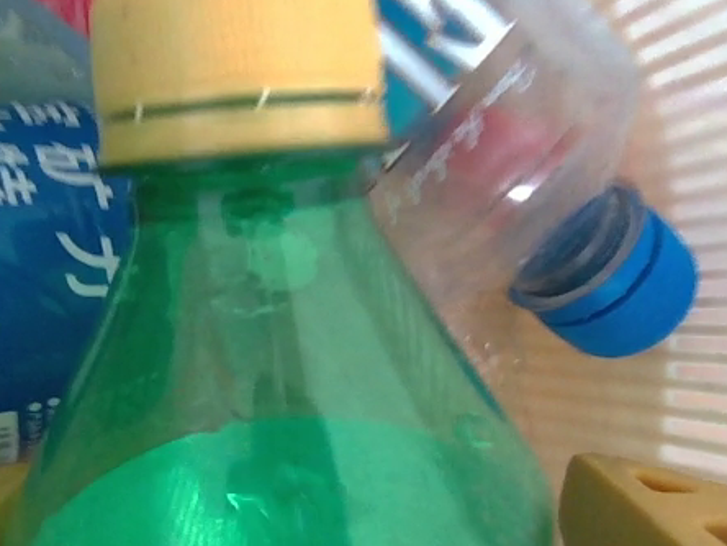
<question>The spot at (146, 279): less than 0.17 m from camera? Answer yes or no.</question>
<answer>Yes</answer>
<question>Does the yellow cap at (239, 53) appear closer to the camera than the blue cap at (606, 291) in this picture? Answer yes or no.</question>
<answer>Yes</answer>
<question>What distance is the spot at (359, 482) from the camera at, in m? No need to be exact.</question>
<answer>Depth: 0.06 m.</answer>
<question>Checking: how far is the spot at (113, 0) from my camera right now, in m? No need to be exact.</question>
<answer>About 0.07 m.</answer>
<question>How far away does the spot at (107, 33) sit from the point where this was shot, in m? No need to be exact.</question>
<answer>The spot at (107, 33) sits about 0.07 m away.</answer>
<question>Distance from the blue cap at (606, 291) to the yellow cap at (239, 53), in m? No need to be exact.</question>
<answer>Approximately 0.09 m.</answer>
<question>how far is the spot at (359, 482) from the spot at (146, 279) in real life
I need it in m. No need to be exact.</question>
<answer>My estimate is 0.03 m.</answer>
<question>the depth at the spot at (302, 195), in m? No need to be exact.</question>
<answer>0.07 m from the camera.</answer>
